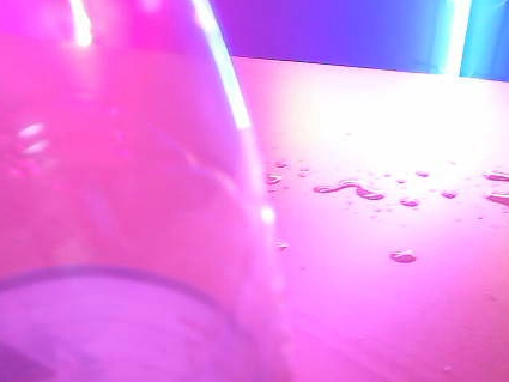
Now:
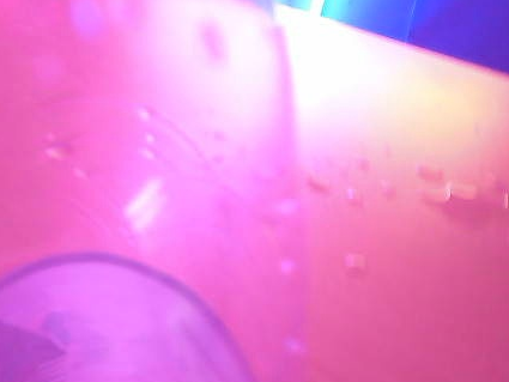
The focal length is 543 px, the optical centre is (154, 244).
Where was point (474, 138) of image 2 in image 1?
out of view
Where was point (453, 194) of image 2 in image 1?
out of view
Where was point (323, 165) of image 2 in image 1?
[382, 181]
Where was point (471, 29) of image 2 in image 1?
out of view
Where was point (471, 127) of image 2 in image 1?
out of view
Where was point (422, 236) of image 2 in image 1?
[485, 230]
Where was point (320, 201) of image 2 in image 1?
[373, 209]
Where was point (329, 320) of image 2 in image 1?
[366, 299]
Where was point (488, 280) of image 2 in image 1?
out of view
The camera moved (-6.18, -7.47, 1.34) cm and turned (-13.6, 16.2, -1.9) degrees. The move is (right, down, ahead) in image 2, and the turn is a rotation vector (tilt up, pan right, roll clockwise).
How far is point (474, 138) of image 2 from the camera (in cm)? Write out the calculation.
Same point in image 1: out of view, so can't triangulate
Depth by eye: about 39.2 cm
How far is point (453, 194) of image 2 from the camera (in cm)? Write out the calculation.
Same point in image 1: out of view, so can't triangulate
Depth by eye: about 34.7 cm
